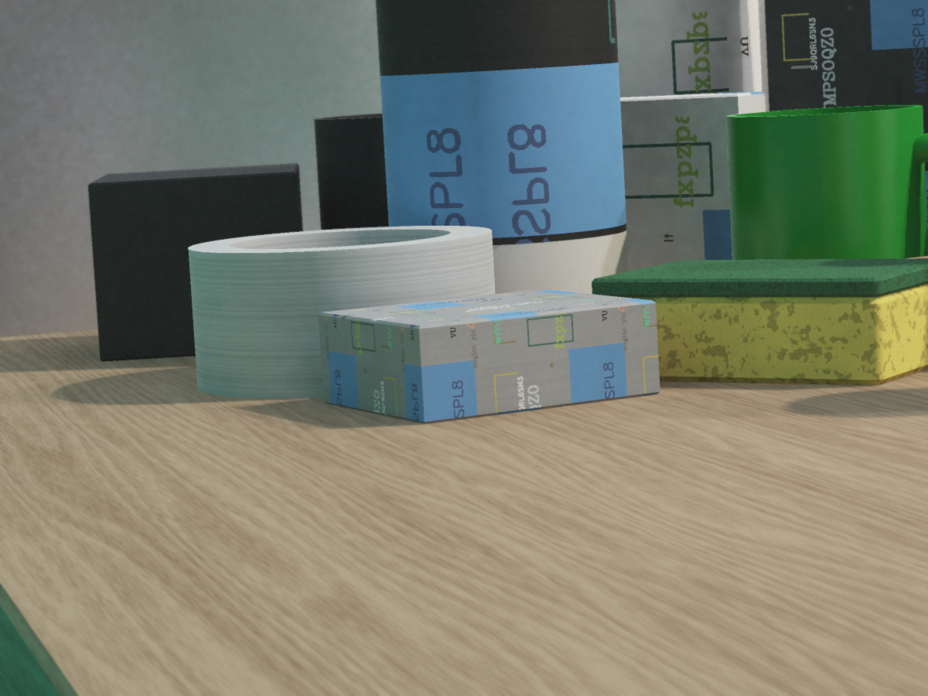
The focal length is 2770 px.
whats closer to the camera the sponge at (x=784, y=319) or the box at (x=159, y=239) The sponge.
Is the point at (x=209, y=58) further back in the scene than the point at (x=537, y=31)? Yes.
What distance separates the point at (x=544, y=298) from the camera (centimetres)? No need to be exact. ~89 cm.
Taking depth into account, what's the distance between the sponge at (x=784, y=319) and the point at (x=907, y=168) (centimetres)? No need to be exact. ~14 cm.
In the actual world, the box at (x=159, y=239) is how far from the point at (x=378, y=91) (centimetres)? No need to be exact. ~358 cm.
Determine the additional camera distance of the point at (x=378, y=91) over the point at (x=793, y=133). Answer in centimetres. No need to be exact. ~362 cm.
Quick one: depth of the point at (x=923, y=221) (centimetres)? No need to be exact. ~100 cm.
